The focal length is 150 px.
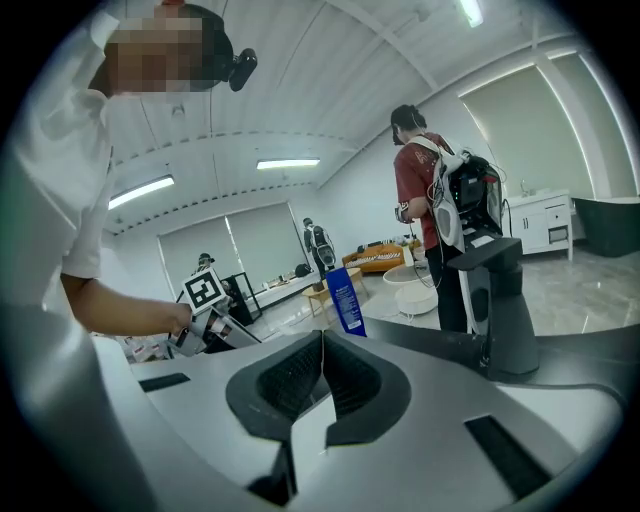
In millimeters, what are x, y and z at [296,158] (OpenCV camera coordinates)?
(-458, -1722, 2344)

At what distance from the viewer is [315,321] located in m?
2.139

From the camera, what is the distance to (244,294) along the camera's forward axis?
3.326 m

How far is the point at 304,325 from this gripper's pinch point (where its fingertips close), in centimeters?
226.4

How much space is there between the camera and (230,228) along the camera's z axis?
3.414 metres

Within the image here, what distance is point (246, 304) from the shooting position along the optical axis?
2816 mm

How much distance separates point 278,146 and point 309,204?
7.451 ft

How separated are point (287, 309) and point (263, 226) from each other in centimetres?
226.0

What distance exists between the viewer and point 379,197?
3.041 metres

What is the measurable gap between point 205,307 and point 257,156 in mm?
2981

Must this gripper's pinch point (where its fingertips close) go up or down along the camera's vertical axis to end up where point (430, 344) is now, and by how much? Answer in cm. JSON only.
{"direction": "down", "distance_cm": 12.6}

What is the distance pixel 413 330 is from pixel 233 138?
275.3 centimetres

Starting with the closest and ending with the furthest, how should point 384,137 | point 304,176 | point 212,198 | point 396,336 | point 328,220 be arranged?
point 396,336
point 384,137
point 212,198
point 304,176
point 328,220

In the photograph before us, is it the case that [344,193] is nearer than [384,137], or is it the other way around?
[384,137]

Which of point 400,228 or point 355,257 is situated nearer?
point 400,228

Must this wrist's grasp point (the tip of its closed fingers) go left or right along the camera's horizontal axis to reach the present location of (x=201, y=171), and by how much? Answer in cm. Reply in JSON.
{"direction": "left", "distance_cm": 208.1}

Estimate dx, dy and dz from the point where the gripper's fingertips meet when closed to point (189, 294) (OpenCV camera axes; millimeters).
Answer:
(-221, 12, 98)

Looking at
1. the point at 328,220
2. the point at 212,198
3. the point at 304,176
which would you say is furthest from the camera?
the point at 328,220

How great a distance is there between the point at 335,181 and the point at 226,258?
11.425 feet

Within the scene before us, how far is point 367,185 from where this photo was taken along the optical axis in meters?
3.163

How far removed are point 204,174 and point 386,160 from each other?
136.39 inches

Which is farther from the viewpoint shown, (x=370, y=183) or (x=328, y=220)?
(x=328, y=220)

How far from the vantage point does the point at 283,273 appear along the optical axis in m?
4.084

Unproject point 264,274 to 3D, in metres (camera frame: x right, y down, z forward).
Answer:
(-1.539, 0.471, 3.820)

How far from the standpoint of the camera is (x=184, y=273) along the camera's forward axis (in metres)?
2.790

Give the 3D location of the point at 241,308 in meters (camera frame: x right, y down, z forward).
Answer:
(-1.669, 1.066, 2.790)

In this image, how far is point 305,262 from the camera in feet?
14.565
